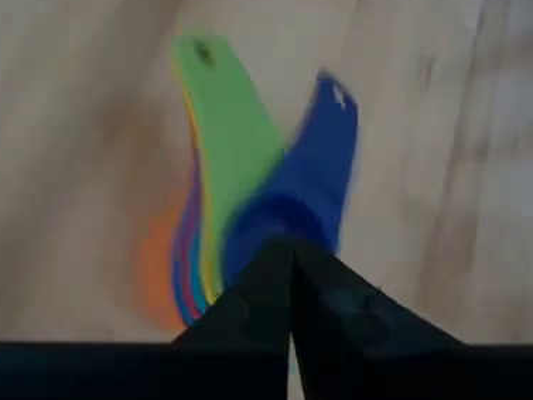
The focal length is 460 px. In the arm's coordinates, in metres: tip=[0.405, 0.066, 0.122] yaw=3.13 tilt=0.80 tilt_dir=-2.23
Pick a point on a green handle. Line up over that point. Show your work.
Green handle: at (231, 134)
Going straight down, the gripper lands at: (132, 281)
Offset right in the picture ≈ 0.014 m
Offset up in the picture ≈ 0.054 m
Picture right, in the arm's axes = (cos(yaw), sin(yaw)) = (cos(3.13), sin(3.13)) = (-1.000, 0.012)
Picture up, in the arm's axes = (-sin(yaw), cos(yaw)) = (-0.012, -1.000)
Move = offset right · picture right + offset up · picture up = 0.014 · (-1.000, 0.012) + 0.054 · (-0.012, -1.000) = (-0.015, -0.054) m
New position = tip + move = (0.405, 0.066) + (-0.015, -0.054) = (0.390, 0.012) m
Length of the move = √((-0.015)² + (-0.054)²) = 0.056 m
Lined up before moving (within 0.02 m)? 0.056 ≥ 0.02, so no
